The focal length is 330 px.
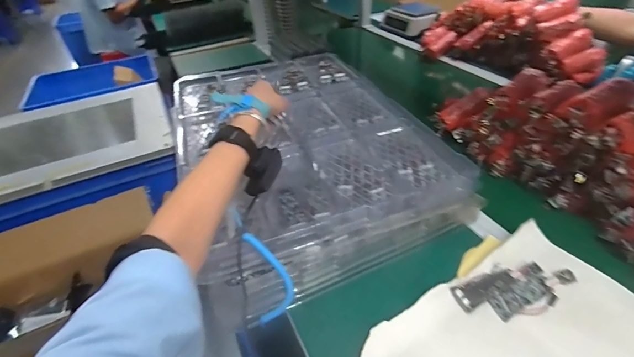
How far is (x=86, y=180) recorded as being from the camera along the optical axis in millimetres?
727

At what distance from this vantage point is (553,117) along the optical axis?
50.8 cm

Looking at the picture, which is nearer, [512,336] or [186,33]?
[512,336]

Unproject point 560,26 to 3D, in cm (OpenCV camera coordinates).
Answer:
(59.1, -36.9, 79.7)

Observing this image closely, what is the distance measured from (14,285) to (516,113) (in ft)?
3.390

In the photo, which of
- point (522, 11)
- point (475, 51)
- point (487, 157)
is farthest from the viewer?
point (475, 51)

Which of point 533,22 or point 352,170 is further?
point 533,22

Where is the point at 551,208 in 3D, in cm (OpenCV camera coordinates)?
(38.6, 4.9, 53.9)

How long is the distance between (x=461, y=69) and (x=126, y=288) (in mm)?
1090

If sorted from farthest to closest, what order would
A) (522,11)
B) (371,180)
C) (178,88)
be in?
(522,11)
(178,88)
(371,180)

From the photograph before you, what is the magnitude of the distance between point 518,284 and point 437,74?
0.863 m

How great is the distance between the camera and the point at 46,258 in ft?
2.289

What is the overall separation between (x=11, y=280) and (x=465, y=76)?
50.82 inches

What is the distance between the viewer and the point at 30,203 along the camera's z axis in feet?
2.284

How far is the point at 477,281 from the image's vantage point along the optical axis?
0.416m

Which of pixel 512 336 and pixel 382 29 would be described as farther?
pixel 382 29

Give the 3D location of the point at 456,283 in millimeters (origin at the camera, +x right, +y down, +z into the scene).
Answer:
(176, 133, 414)

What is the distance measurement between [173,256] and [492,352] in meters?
0.358

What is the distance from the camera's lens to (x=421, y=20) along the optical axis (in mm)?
1165

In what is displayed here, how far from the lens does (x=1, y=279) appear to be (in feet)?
2.185

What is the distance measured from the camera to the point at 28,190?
67.6 centimetres

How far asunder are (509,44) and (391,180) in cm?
70.5

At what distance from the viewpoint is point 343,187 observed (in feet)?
1.596
